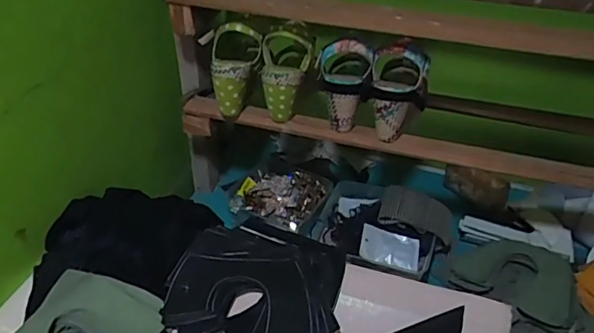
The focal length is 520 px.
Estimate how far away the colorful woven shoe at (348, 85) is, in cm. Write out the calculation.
Opposite edges: (360, 41), (332, 128)
Real size across the line of sight ≈ 14.0 cm
Size in pixels = sqrt((360 - 332)^2 + (128 - 41)^2) = 91 px
Distance = focal length * real size / size in pixels = 520 * 14.0 / 91 = 80.0 cm
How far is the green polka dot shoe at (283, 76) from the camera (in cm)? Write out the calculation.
Opposite edges: (302, 37), (272, 119)
Real size across the line of sight ≈ 13.5 cm
Size in pixels = sqrt((302 - 272)^2 + (119 - 37)^2) = 87 px
Distance = focal length * real size / size in pixels = 520 * 13.5 / 87 = 80.7 cm
